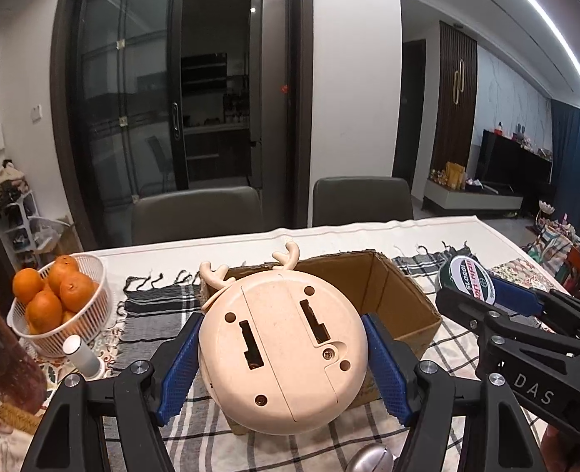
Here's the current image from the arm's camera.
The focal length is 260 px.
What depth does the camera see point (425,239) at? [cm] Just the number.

68.1

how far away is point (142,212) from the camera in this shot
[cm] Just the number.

61.5

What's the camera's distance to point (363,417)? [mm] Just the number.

263

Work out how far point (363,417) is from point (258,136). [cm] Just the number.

159.2

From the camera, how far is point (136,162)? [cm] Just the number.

131.8

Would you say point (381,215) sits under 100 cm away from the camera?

Yes.

